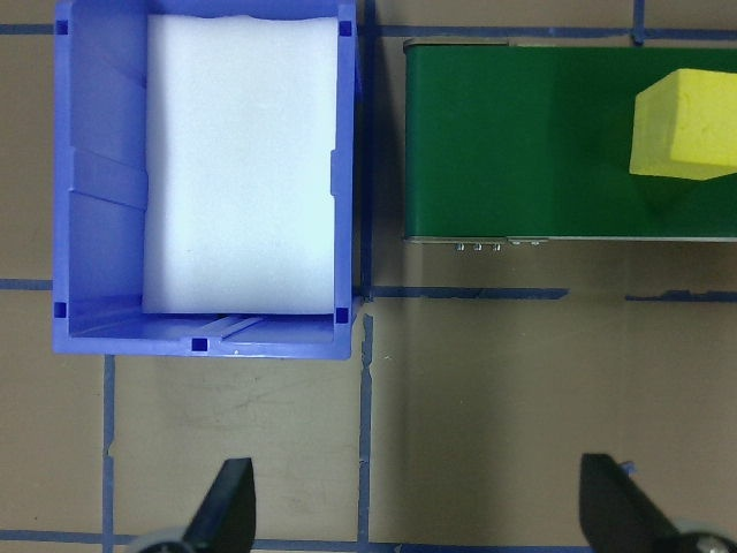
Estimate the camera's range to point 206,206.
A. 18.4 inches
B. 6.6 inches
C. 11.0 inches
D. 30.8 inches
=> A
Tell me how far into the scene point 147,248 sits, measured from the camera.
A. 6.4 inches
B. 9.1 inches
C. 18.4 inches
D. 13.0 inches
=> C
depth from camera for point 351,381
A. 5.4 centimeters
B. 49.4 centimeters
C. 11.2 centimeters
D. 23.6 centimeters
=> B
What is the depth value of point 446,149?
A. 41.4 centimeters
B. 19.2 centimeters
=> A
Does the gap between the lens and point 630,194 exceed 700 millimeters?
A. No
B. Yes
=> A
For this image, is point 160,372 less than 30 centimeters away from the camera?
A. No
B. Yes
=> A
